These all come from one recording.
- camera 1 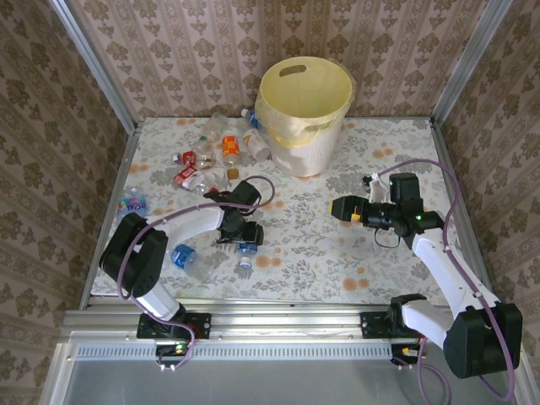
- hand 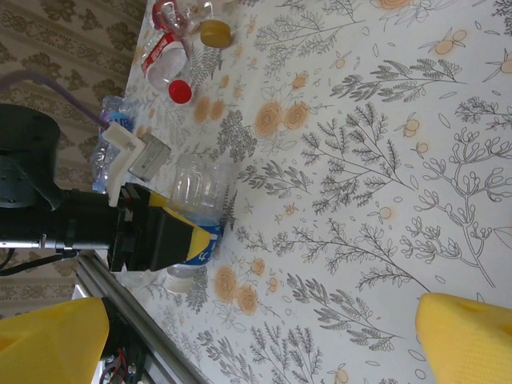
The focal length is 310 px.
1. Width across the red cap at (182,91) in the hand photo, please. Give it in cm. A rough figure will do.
3 cm.
